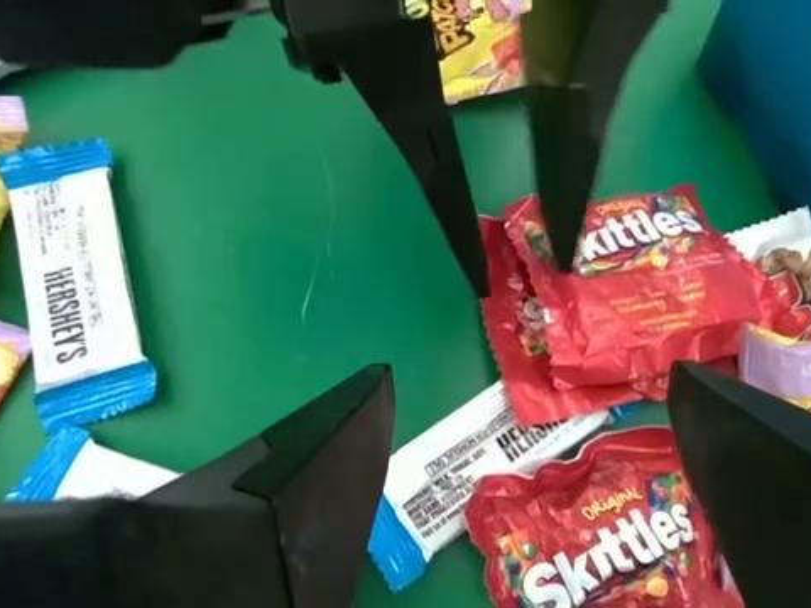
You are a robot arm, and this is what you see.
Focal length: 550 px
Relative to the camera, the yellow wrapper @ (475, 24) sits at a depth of 21.5 cm.
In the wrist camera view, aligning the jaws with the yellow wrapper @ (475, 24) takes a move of 1.1 cm left and 8.3 cm up.
